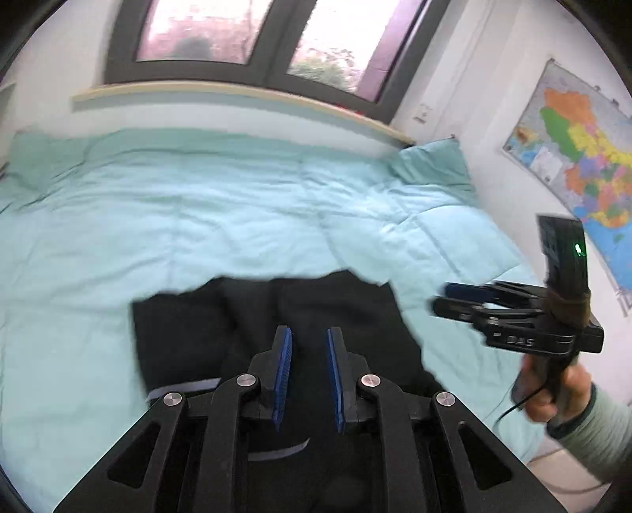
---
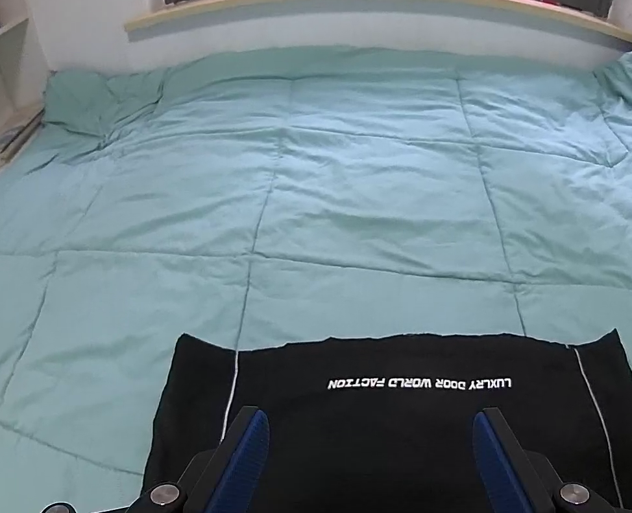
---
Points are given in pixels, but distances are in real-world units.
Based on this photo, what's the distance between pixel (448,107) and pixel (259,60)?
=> In the real scene, pixel (448,107) and pixel (259,60) are separated by 50.4 cm, point to point.
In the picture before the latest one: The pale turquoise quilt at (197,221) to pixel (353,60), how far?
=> The real-world distance between the pale turquoise quilt at (197,221) and pixel (353,60) is approximately 95.5 cm.
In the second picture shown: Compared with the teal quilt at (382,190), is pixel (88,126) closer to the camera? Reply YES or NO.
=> NO.
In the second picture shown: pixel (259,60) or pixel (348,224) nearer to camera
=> From the camera's viewpoint, the closer of pixel (259,60) and pixel (348,224) is pixel (348,224).
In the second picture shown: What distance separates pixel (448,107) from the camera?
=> Judging by eye, pixel (448,107) is 81.3 cm from the camera.
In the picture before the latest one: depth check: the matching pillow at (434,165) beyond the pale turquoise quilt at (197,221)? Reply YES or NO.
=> YES.
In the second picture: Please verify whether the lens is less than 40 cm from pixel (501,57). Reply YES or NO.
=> NO.
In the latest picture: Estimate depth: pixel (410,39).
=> Measured from the camera, pixel (410,39) is 90.8 cm away.
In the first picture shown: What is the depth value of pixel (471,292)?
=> Seen from the camera, pixel (471,292) lies at a depth of 16.8 cm.
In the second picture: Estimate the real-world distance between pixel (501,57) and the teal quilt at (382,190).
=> Measured point to point, pixel (501,57) and the teal quilt at (382,190) are 58.9 cm apart.
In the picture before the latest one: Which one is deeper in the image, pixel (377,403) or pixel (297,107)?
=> For pixel (297,107) versus pixel (377,403), the deeper object is pixel (297,107).
